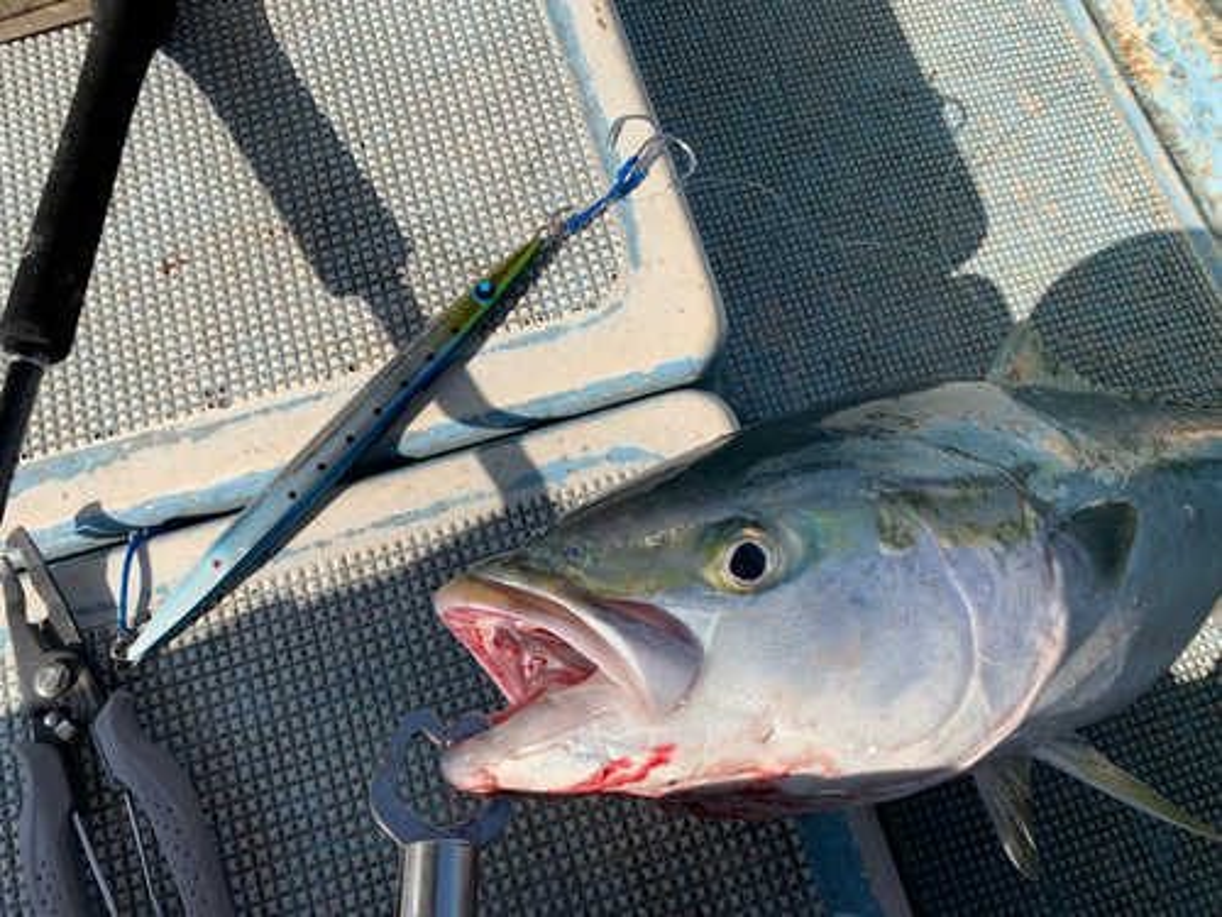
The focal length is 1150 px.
Operator: Compute the depth of the metal jig lure in camera coordinates.
Robot: Approximately 365 mm.
